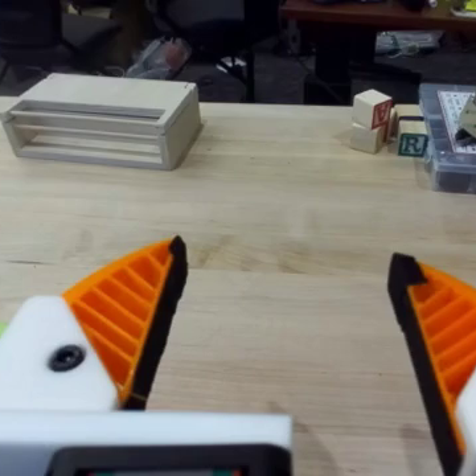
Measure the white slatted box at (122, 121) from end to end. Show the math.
Actual span ≈ 20.7 cm
Endpoints: (2, 113), (199, 127)
Apparent span = √((199 − 2)² + (127 − 113)²) = 197 px
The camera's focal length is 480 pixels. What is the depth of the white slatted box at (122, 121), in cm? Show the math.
Depth = focal length × actual span ÷ apparent span = 480 × 20.7 ÷ 197 = 50.4 cm
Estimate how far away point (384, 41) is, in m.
2.98
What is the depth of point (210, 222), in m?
0.45
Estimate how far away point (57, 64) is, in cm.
205.6
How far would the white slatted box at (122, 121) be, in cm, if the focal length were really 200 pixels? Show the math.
Depth = focal length × actual span ÷ apparent span = 200 × 20.7 ÷ 197 = 21.0 cm
